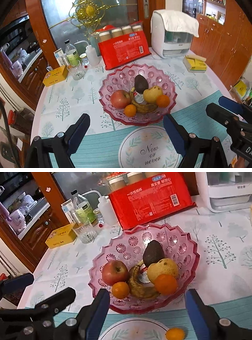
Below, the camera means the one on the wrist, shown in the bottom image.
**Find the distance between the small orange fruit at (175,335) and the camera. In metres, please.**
0.259

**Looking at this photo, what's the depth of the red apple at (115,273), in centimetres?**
35.3

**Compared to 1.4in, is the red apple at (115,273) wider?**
Yes

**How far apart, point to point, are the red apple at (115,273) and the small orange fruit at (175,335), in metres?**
0.191

